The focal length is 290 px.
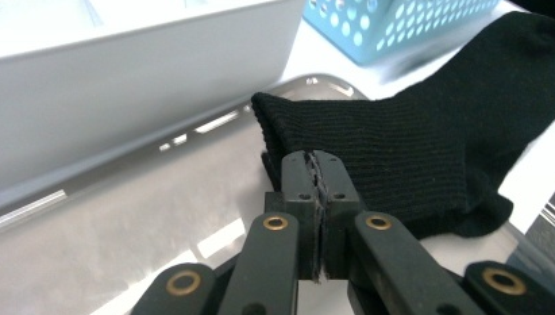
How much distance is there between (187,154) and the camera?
0.180 metres

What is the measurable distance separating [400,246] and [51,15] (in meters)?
0.211

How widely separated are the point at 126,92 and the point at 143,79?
0.43 inches

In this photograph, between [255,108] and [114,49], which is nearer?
[114,49]

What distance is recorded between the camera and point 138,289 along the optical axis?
135mm

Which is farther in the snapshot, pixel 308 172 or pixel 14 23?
pixel 14 23

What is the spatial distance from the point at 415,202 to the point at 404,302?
3.67 inches

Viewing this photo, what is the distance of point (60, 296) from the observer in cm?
12.8

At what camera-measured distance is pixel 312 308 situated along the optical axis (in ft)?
0.471

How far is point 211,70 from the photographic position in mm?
169

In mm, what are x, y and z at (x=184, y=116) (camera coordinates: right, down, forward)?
(-59, -26, 187)

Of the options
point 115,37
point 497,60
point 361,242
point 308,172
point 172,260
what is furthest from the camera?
point 497,60

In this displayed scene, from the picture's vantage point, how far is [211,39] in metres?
0.151

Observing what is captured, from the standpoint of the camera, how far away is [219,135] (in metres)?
0.193

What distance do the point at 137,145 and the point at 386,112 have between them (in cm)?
14.8

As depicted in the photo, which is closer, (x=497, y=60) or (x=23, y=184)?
(x=23, y=184)

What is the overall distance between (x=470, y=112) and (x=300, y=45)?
0.491ft

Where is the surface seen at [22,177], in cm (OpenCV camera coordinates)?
(-12.9, 1.0, 14.7)

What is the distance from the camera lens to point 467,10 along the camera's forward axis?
319mm

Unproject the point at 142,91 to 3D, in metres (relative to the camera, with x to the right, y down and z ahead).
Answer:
(-0.069, -0.034, 0.150)

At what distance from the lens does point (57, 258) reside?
0.136 m

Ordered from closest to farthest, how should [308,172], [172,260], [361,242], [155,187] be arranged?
1. [361,242]
2. [308,172]
3. [172,260]
4. [155,187]

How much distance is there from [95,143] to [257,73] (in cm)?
10.7
